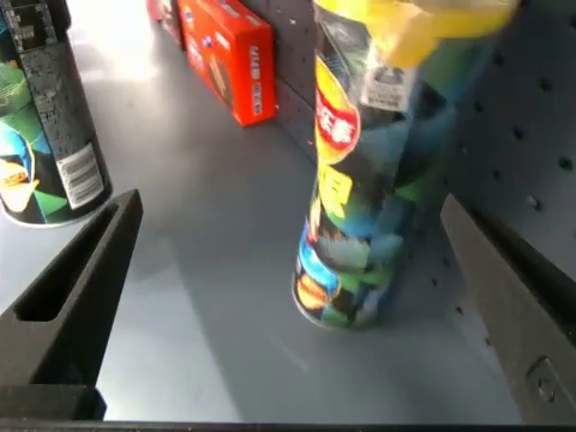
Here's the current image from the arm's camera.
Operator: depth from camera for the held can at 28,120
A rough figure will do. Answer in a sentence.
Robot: Its depth is about 7 inches.
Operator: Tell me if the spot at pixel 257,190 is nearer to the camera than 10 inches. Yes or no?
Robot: no
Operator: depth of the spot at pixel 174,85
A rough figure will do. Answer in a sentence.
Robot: It's roughly 19 inches from the lens.
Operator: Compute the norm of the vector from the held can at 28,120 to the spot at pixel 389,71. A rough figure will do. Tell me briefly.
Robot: Close to 7 inches.
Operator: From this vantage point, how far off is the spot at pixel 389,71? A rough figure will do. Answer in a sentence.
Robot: The spot at pixel 389,71 sits about 6 inches away.
